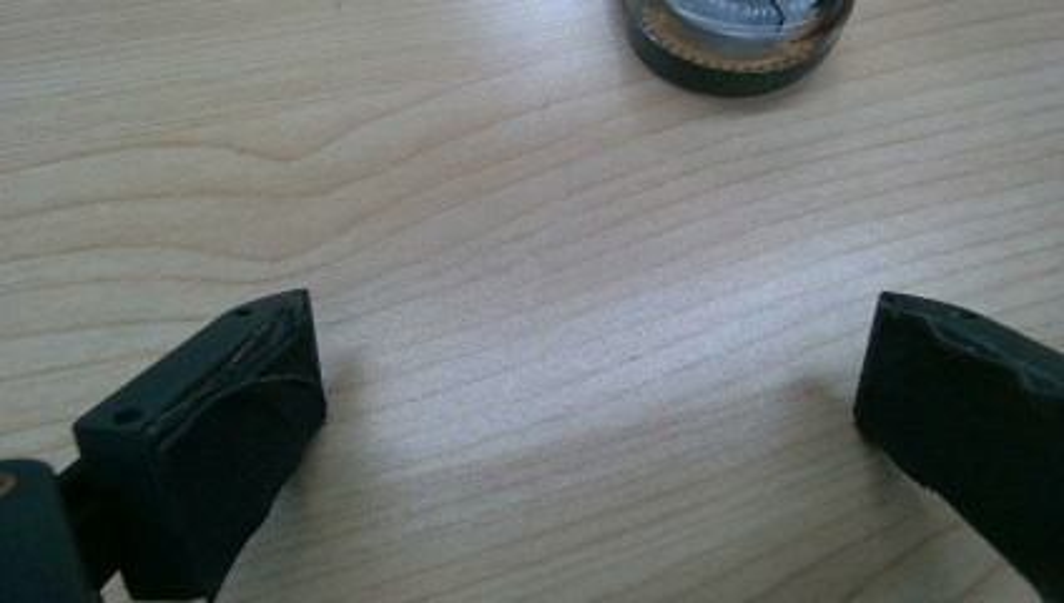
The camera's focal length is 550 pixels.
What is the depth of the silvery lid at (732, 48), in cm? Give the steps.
Actual span ~ 4.5 cm
Opposite edges: (633, 48), (831, 48)
Span in the image = 831 - 633 = 198 px
Depth = focal length * actual span / span in the image = 550 * 4.5 / 198 = 12.5 cm
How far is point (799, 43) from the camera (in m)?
0.118
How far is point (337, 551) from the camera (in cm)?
8.7
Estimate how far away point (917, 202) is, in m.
0.113
